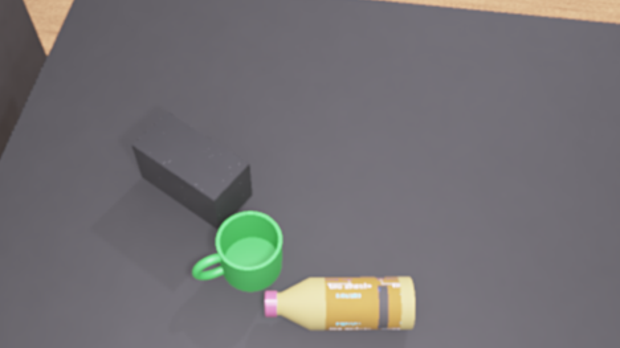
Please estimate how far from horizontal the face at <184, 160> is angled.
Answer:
0 degrees
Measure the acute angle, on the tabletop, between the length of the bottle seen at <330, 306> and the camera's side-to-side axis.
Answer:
1 degree
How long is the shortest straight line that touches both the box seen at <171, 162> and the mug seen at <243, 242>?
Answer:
2.5 cm
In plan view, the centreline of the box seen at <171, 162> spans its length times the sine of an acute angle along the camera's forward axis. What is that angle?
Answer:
36 degrees
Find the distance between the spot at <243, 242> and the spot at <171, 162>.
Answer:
14.0 cm
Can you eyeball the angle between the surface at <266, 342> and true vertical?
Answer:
90 degrees
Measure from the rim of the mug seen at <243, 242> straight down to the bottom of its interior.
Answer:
6.0 cm
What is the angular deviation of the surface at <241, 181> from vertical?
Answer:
1 degree
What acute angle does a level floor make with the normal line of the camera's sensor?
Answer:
57 degrees
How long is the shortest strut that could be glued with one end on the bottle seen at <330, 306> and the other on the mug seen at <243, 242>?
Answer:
1.8 cm
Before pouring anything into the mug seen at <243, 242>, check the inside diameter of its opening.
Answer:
7.2 cm
